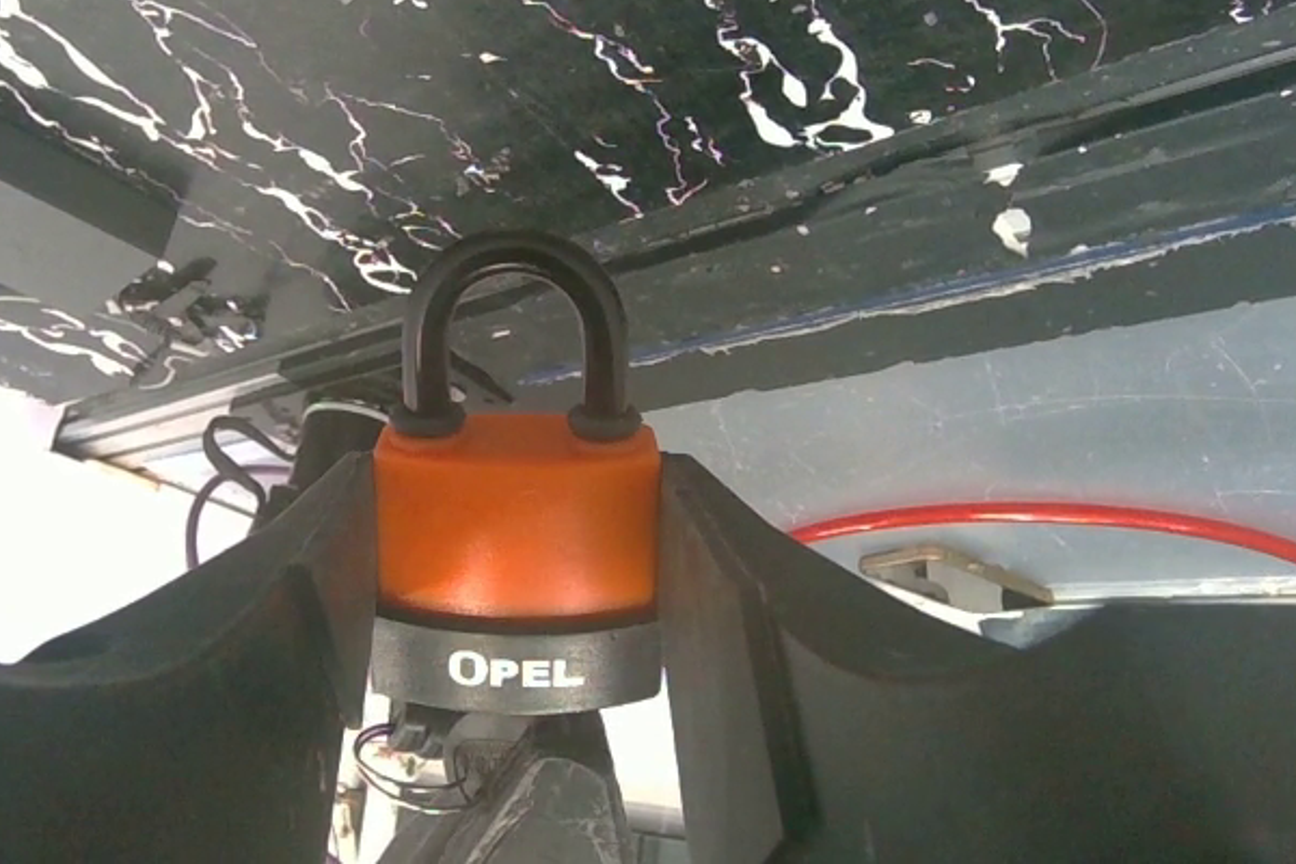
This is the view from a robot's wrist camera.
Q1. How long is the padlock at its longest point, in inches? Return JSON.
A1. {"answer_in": 2.8}

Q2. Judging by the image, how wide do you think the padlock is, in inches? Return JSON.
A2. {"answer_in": 1.6}

